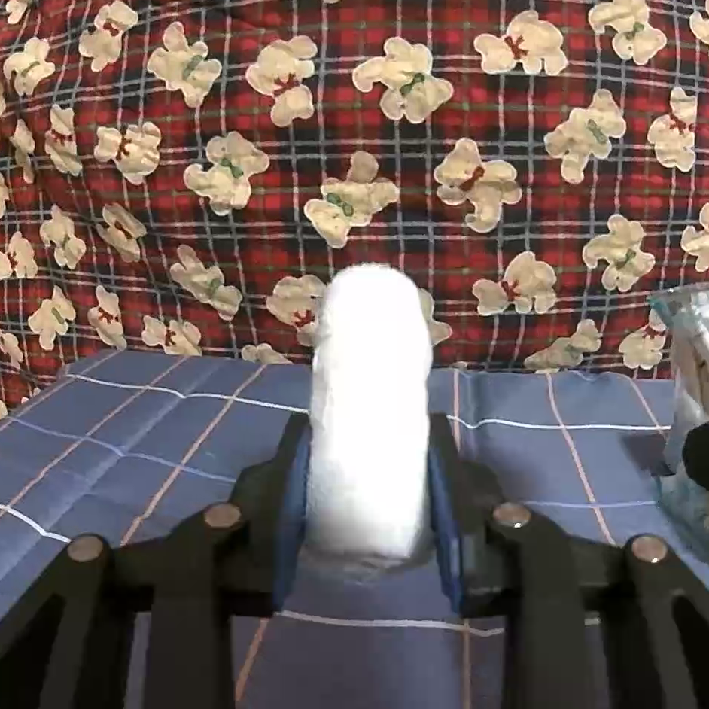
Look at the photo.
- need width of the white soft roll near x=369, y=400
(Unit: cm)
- 2.8 cm
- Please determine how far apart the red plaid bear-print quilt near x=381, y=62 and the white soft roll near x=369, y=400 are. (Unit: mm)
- 309 mm
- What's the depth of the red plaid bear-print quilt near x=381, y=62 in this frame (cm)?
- 32.5 cm
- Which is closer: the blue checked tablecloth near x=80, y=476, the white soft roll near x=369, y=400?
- The white soft roll
